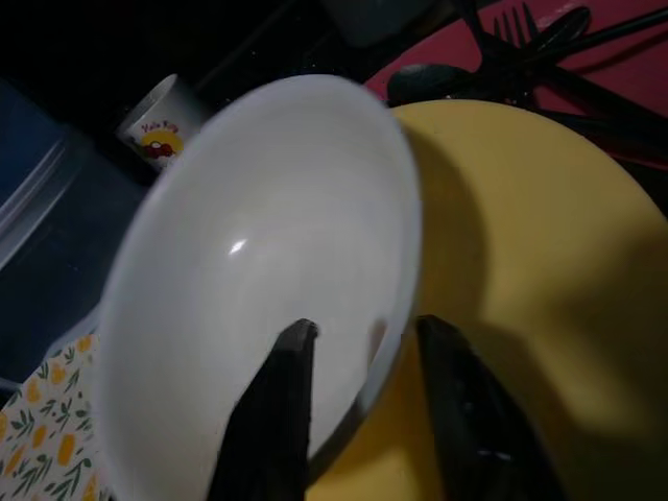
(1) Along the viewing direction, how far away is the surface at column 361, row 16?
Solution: about 36.2 centimetres
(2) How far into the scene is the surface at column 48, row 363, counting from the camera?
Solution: about 30.4 centimetres
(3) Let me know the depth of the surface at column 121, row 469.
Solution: about 12.7 centimetres
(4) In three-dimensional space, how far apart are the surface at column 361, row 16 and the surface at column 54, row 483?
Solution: about 39.6 centimetres
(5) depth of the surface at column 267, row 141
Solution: about 16.2 centimetres
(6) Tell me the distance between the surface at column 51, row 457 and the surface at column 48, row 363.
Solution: about 8.3 centimetres
